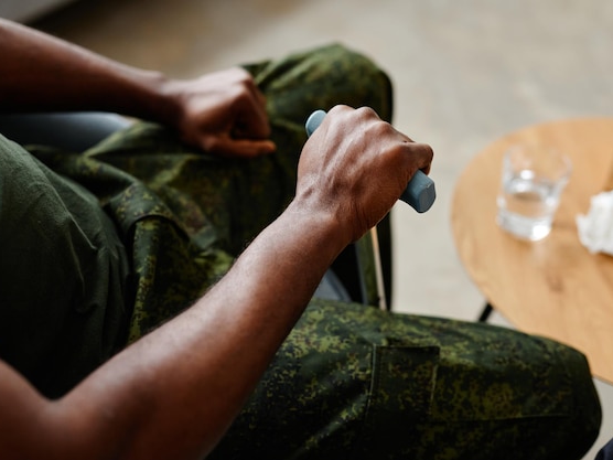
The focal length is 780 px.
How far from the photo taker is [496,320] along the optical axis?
1.48 metres

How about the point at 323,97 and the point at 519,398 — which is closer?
the point at 519,398

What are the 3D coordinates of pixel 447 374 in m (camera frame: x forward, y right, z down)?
(0.78, 0.14, 0.14)

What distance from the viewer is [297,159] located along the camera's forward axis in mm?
1034

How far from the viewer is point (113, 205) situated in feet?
2.78

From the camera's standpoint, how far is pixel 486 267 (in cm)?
103

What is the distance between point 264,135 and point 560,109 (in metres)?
1.13

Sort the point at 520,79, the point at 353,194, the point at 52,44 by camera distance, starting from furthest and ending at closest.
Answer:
the point at 520,79 > the point at 52,44 > the point at 353,194

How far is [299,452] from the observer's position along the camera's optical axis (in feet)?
2.46

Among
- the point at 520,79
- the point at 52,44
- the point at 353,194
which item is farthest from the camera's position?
the point at 520,79

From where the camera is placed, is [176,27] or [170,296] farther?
[176,27]

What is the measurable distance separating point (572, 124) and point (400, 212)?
0.50m

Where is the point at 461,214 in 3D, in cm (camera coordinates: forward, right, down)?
(110, 22, -2)

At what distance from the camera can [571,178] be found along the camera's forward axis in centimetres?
116

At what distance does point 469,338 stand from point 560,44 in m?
1.50

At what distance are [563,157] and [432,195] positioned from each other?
508 mm

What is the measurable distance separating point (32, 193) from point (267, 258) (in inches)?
8.3

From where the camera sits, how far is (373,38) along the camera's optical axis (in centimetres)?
210

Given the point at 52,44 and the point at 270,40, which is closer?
the point at 52,44

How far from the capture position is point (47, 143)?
39.3 inches

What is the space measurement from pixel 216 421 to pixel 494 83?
1570 millimetres

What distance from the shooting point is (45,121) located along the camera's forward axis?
100 centimetres

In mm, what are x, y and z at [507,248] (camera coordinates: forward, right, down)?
(1061, 271, 25)
